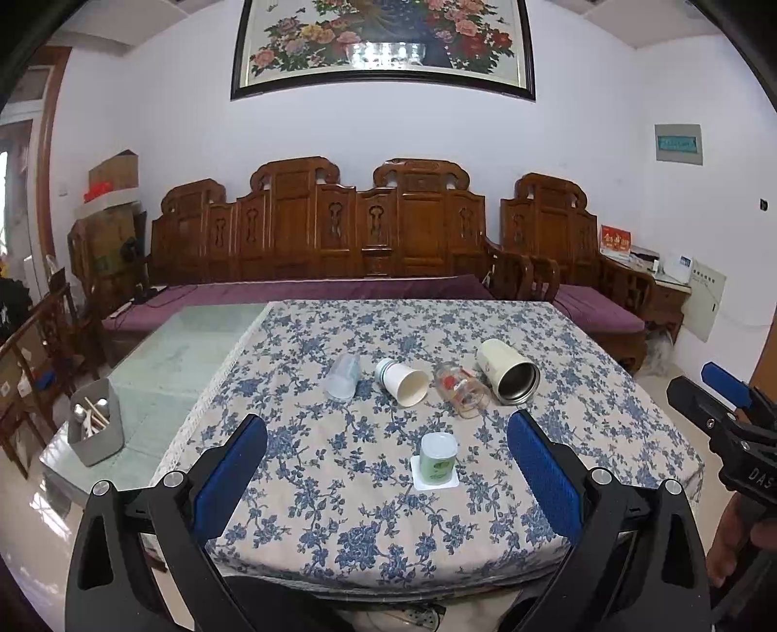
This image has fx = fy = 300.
Does the white paper cup @ 402,382 fit in 3.7 centimetres of space side to side?
No.
Which of the white square coaster @ 425,486 and the white paper cup @ 402,382 is the camera farther from?
The white paper cup.
Quick one: depth of the blue floral tablecloth @ 340,485? Report lengths in centimetres. No need to be exact.
36 centimetres.
wondering how long the white paper cup @ 402,382 is
Report lengths in centimetres. No need to be exact.
9 centimetres.
distance the counter @ 631,437 and the white square coaster @ 425,486
Report lengths in centimetres. No need to be exact.
41 centimetres.
